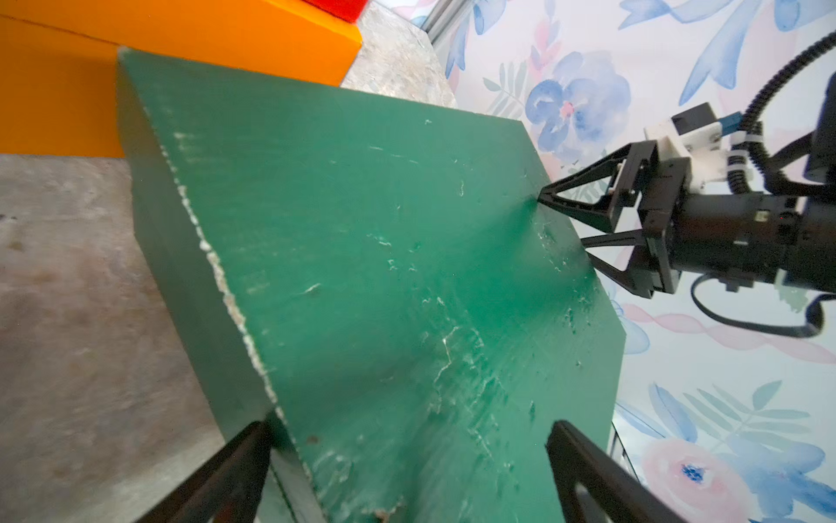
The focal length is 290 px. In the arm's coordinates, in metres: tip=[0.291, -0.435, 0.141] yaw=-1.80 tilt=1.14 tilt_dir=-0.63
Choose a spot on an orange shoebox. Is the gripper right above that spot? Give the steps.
Orange shoebox: at (91, 24)
Spot straight below the gripper: (398, 433)
Gap right in the image ≈ -0.127 m
Gap up in the image ≈ 0.124 m
Image right, in the arm's axes = (cos(yaw), sin(yaw)) = (cos(-1.80), sin(-1.80)) = (-0.227, -0.974)
Image up, in the arm's axes = (-sin(yaw), cos(yaw)) = (0.974, -0.227)
Move = gap right × image right + gap up × image up = -0.127 × (-0.227, -0.974) + 0.124 × (0.974, -0.227) = (0.150, 0.096) m
Target = tip + move = (0.291, -0.435) + (0.150, 0.096) = (0.441, -0.339) m
Length of the move = √(0.150² + 0.096²) = 0.178 m
Lined up (within 0.02 m)? 0.178 ≥ 0.02, so no
